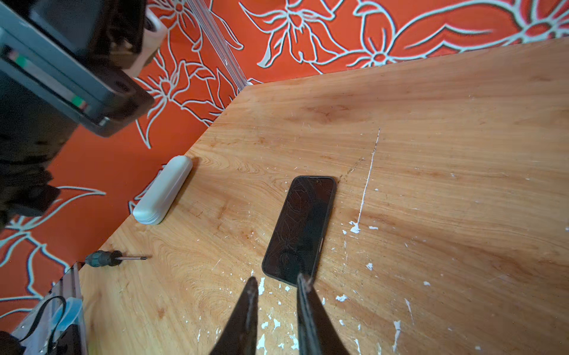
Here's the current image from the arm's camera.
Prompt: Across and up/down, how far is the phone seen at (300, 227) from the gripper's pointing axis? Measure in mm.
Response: right by 29 millimetres; down by 100 millimetres

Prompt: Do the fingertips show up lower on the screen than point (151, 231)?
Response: yes

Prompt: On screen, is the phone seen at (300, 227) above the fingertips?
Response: yes

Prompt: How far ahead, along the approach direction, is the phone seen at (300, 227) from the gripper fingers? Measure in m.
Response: 0.156 metres

